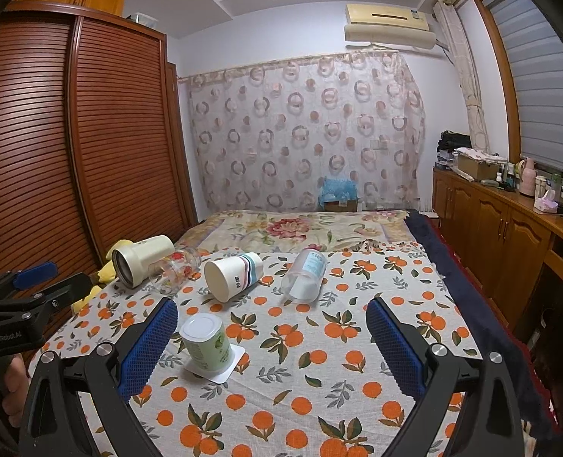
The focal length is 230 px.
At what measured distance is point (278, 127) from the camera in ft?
6.81

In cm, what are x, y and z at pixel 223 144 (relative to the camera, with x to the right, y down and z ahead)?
(-57.8, -86.0, 221.7)

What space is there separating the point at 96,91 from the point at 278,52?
1754 mm

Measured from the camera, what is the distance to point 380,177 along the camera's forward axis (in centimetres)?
202.1

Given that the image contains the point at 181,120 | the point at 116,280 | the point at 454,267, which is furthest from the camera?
the point at 181,120

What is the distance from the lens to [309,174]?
2190 mm

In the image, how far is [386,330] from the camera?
0.283 feet

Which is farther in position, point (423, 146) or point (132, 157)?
point (423, 146)

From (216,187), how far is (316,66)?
5.304 ft

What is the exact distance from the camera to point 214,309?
0.35 m

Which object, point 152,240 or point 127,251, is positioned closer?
point 127,251

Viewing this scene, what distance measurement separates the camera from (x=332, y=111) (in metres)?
1.93

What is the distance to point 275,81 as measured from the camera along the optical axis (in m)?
1.91

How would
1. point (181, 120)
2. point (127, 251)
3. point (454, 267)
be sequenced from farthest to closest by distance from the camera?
point (181, 120) > point (454, 267) > point (127, 251)

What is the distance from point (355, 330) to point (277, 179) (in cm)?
208.7

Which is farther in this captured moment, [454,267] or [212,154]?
[212,154]

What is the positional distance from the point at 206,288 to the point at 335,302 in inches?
9.04

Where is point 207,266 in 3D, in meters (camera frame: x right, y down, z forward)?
(-0.119, 0.061, 0.362)

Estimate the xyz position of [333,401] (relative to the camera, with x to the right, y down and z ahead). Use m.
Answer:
(0.054, 0.174, 0.185)

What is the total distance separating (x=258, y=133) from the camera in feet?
6.98

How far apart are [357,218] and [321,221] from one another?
235mm

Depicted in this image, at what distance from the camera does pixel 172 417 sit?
0.17 metres

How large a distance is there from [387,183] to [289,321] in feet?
6.72
